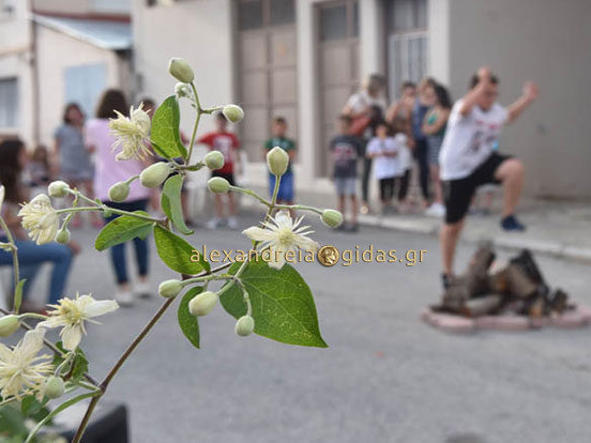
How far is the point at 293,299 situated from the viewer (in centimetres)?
99

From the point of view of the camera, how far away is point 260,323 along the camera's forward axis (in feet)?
3.25

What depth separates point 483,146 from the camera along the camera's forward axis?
22.5 feet

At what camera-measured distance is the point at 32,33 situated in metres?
24.9

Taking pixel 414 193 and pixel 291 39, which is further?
pixel 291 39

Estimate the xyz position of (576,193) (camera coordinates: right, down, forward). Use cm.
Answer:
(438, -44, 1458)

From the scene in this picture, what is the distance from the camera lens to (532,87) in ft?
24.6

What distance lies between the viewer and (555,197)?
46.3 ft

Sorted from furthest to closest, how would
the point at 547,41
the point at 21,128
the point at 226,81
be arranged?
the point at 21,128 → the point at 226,81 → the point at 547,41

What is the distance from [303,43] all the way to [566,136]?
15.4 feet

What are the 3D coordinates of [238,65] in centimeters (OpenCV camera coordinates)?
(-109, -296, 1781)

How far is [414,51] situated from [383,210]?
3054mm

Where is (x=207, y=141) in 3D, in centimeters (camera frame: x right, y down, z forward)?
(-107, -97, 1142)

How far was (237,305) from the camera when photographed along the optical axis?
1.01 metres

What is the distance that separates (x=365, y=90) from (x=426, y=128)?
4725 mm

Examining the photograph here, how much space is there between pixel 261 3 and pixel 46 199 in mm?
16731

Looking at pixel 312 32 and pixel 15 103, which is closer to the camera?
pixel 312 32

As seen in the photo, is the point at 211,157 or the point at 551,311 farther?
the point at 551,311

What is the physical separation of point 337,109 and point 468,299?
31.1 feet

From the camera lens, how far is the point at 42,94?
24.6m

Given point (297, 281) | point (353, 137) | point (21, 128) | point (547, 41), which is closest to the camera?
point (297, 281)

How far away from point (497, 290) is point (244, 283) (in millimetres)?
6156

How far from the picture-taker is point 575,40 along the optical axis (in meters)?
14.5
